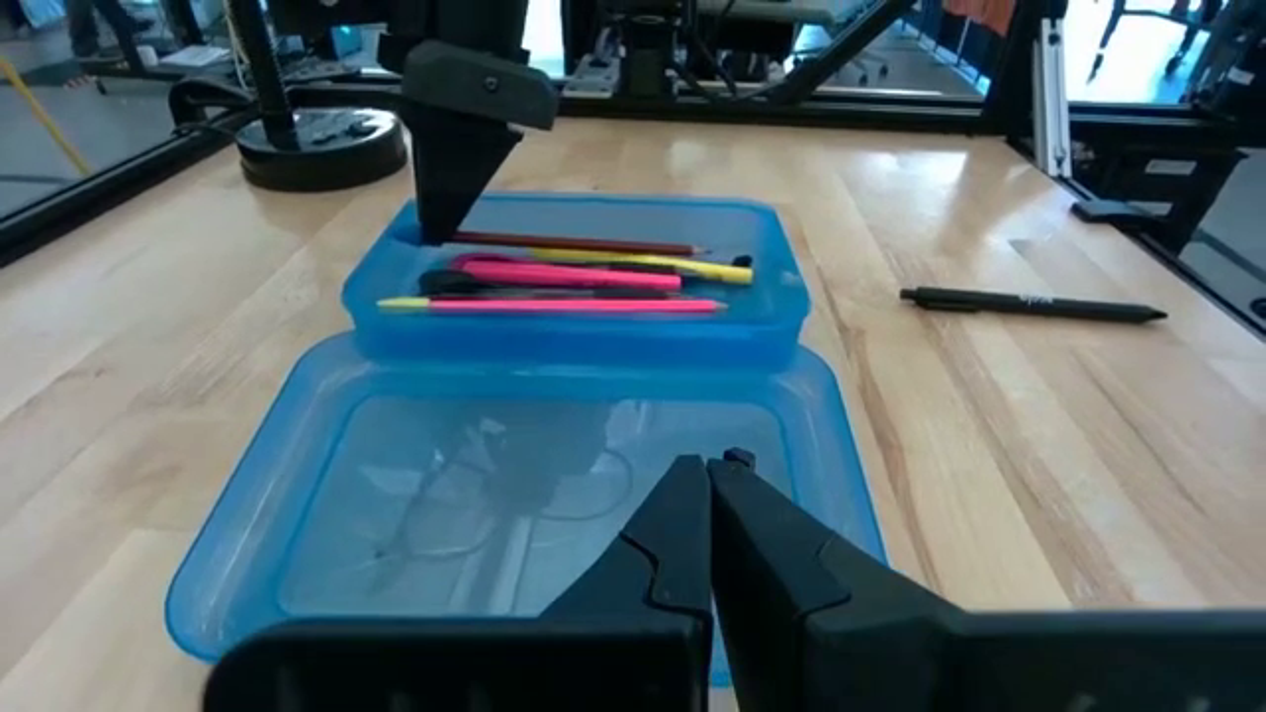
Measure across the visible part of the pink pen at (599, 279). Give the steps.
True size ≈ 12.8 cm
Endpoints: (453, 264), (679, 288)
Size in pixels = √((679 − 453)² + (288 − 264)²) = 227 px
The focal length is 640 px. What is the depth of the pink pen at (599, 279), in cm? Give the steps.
Depth = focal length × true size ÷ size in pixels = 640 × 12.8 ÷ 227 = 36.1 cm
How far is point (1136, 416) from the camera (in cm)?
29.1
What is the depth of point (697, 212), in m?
0.385
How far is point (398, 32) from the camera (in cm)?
27.3
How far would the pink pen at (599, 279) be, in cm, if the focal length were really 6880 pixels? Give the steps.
Depth = focal length × true size ÷ size in pixels = 6880 × 12.8 ÷ 227 = 387.9 cm
